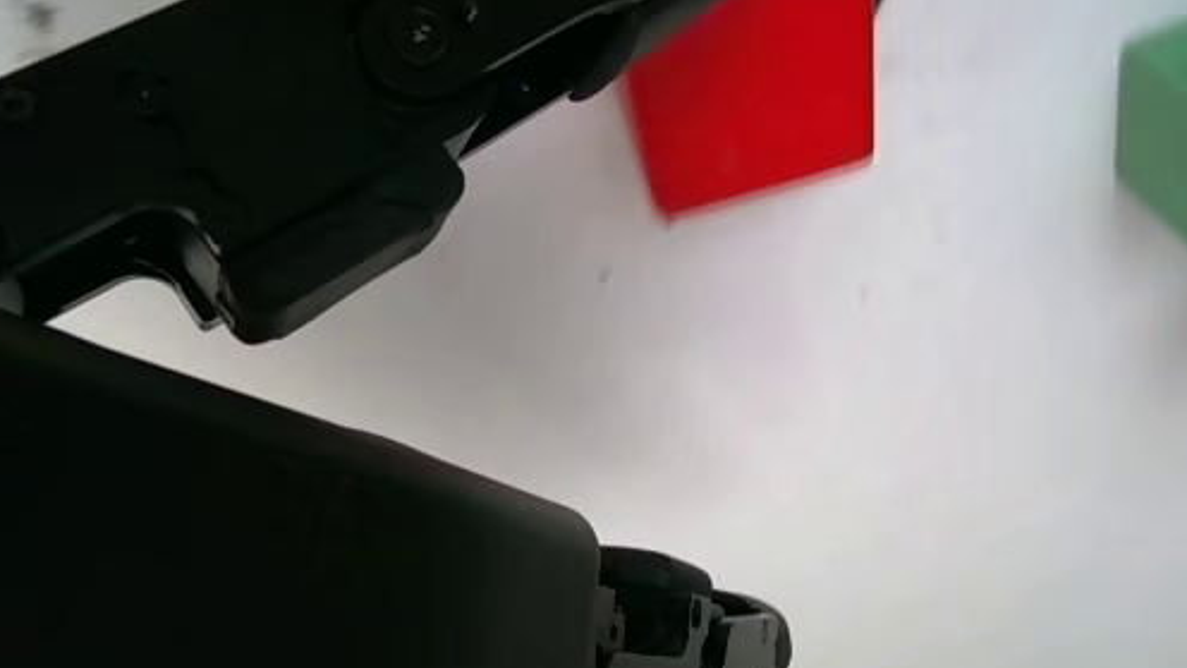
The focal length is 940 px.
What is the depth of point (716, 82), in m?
0.17
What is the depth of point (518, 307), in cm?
27.7
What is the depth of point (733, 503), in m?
0.36
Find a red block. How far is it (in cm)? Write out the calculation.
Location: (755, 101)
Endpoints: (631, 85), (872, 16)
Size in the image = √((872 - 631)² + (85 - 16)²) = 251 px
True size ≈ 4.5 cm
Distance = focal length · true size / size in the image = 940 · 4.5 / 251 = 16.9 cm
